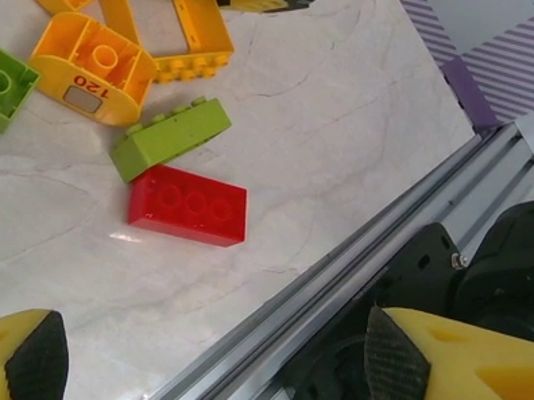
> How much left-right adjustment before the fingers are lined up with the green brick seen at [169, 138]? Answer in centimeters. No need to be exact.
2 cm left, more or less.
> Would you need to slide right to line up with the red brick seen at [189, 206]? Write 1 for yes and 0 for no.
0
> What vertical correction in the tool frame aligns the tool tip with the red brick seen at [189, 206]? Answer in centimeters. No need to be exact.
It's 9 cm down.
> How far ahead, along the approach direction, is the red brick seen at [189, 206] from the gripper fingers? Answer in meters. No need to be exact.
Looks like 0.17 m.
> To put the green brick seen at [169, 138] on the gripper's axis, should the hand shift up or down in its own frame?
Go down.
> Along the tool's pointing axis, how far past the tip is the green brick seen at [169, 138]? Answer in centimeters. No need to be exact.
19 cm forward.
